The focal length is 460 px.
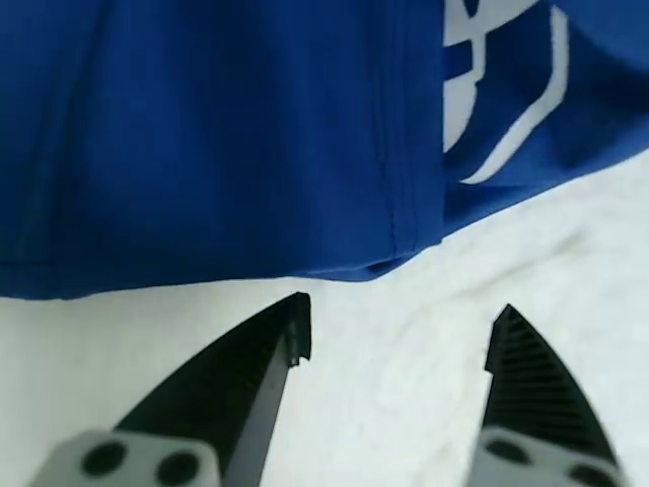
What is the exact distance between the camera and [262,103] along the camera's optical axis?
5.75 inches

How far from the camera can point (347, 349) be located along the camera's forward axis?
0.170 meters

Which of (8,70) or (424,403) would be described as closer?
(8,70)

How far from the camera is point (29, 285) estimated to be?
0.151m

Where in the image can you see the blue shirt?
(224,152)

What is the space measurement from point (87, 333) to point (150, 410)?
0.090m

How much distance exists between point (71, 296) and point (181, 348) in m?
0.040

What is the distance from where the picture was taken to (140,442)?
0.247ft

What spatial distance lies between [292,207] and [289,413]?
7.9cm

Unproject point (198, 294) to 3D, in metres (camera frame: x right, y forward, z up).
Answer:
(-0.047, 0.159, -0.018)

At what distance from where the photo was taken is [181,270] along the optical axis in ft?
0.507

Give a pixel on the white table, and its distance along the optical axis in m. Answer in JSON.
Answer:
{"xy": [406, 407], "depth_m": 0.178}

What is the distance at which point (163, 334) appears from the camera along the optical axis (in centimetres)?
16.2

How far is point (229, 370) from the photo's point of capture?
0.325 ft

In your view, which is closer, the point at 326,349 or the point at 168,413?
the point at 168,413

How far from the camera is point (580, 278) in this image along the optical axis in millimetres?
172

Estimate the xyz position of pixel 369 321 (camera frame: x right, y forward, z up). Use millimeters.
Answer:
(13, 167, -28)

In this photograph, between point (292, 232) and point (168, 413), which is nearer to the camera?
point (168, 413)

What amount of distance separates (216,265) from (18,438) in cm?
9.9
